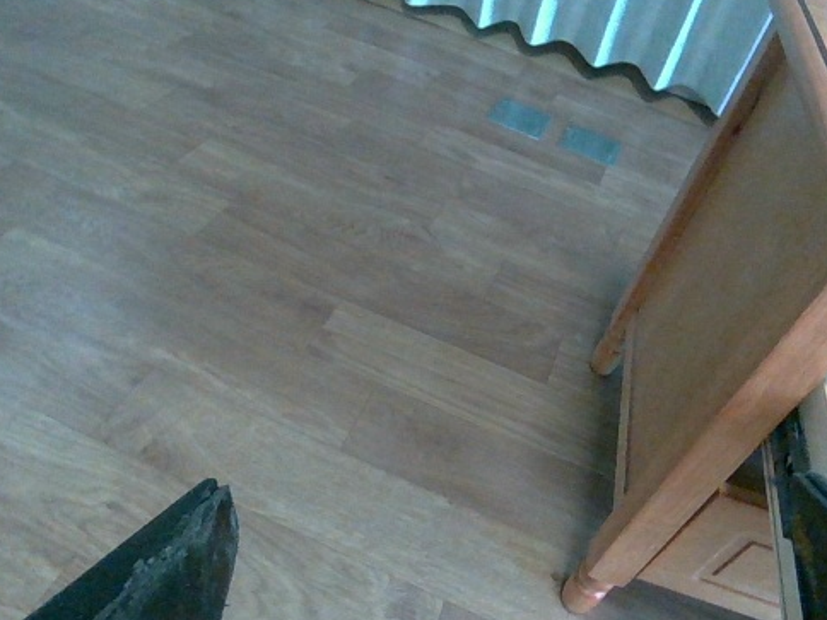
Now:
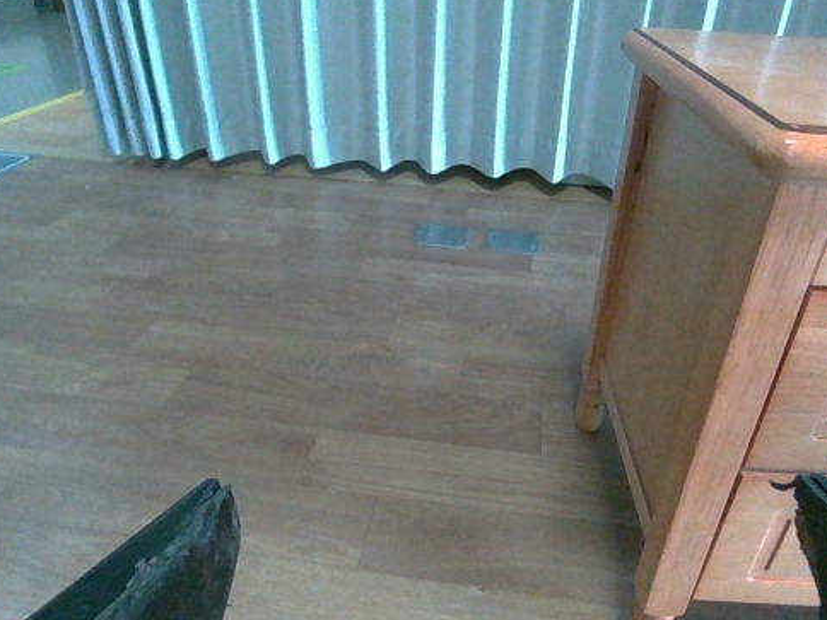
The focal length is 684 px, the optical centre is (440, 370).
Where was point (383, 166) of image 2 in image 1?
[481, 22]
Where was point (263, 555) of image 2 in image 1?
[256, 413]
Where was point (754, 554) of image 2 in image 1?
[707, 559]
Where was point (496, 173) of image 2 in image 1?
[598, 62]
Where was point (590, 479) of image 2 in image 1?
[586, 422]
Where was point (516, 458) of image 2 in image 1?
[522, 381]
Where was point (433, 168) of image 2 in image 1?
[533, 38]
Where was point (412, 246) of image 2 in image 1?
[486, 124]
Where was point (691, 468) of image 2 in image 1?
[672, 473]
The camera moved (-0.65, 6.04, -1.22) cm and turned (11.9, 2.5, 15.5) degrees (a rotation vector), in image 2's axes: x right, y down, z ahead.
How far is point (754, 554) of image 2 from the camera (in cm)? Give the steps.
Match in image 1: (707, 559)
Lens distortion: small
With the camera's turn undone = (707, 559) rotated by (-11.9, -2.5, -15.5) degrees = (753, 635)
Shift in y = 635 - 554 = 81 px
Pixels from centre = 635 - 370 = 265 px
Depth = (focal length * move down - pixels from centre * move ahead) / shift = (684 * 6.04 - 265 * (-1.22)) / 81 = (4131.36 - (-323.3)) / 81 = 4454.66 / 81 = 55.0 cm
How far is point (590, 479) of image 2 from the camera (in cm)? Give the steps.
Match in image 1: (586, 422)
Lens distortion: small
With the camera's turn undone = (586, 422) rotated by (-11.9, -2.5, -15.5) degrees = (588, 528)
Shift in y = 528 - 479 = 49 px
Pixels from centre = 528 - 370 = 158 px
Depth = (focal length * move down - pixels from centre * move ahead) / shift = (684 * 6.04 - 158 * (-1.22)) / 49 = (4131.36 - (-192.76)) / 49 = 4324.12 / 49 = 88.2 cm
